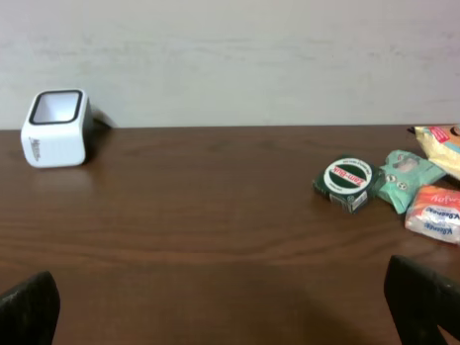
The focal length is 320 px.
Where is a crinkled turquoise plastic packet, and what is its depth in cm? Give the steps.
Location: (412, 172)
Edge pixels: (386, 158), (417, 190)
Apparent size = sqrt((417 - 386)^2 + (190 - 158)^2) = 45 px
True size: about 5.7 cm
Depth = focal length * true size / apparent size = 320 * 5.7 / 45 = 40.5 cm
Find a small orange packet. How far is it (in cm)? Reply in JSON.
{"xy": [438, 213], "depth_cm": 34.0}
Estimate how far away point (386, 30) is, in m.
0.52
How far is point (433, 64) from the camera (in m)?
0.54
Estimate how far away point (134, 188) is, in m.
0.43
